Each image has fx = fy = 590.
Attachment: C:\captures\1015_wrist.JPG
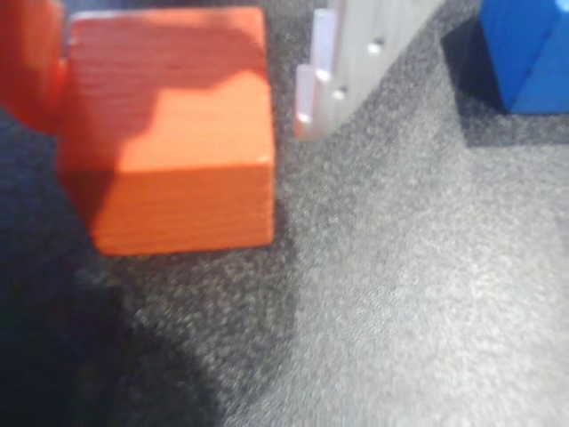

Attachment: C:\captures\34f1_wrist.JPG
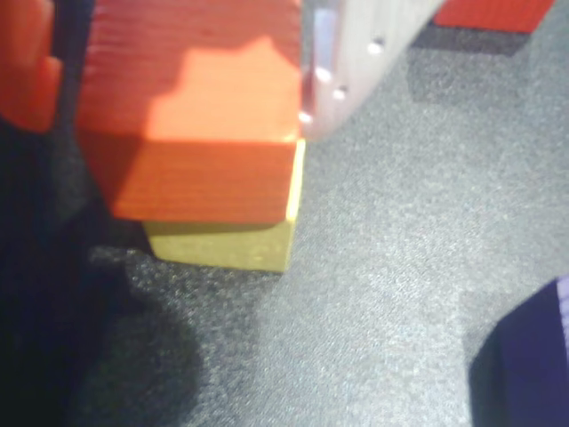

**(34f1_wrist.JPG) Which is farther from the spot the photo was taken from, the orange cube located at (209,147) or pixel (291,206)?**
pixel (291,206)

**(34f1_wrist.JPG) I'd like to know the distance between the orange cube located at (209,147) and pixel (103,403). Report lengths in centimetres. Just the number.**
6.7

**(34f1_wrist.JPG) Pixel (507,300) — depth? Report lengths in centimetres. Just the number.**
13.1

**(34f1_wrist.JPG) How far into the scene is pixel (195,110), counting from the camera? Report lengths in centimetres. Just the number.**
7.9

